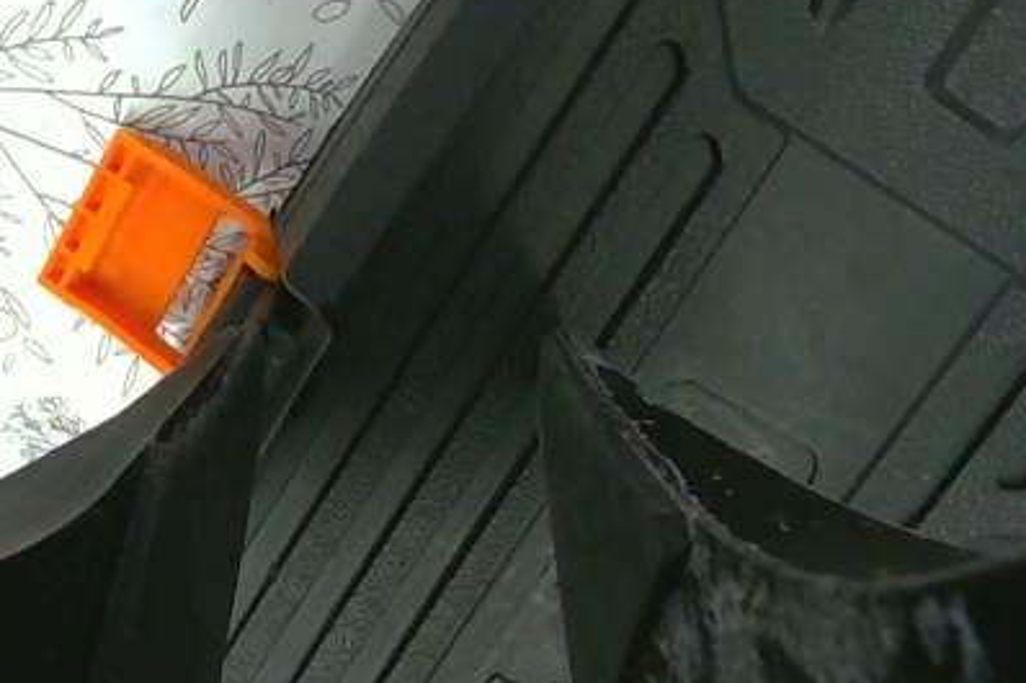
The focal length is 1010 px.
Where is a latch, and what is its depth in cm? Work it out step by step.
Position in the image: (150, 251)
Endpoints: (109, 332), (218, 178)
Span in the image = sqrt((218 - 109)**2 + (332 - 178)**2) = 189 px
True span ~ 3.8 cm
Distance = focal length * true span / span in the image = 1010 * 3.8 / 189 = 20.3 cm
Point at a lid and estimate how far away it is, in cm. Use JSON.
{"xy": [725, 161], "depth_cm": 14.3}
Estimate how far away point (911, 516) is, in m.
0.158
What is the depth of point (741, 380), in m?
0.151
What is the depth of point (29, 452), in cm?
21.8
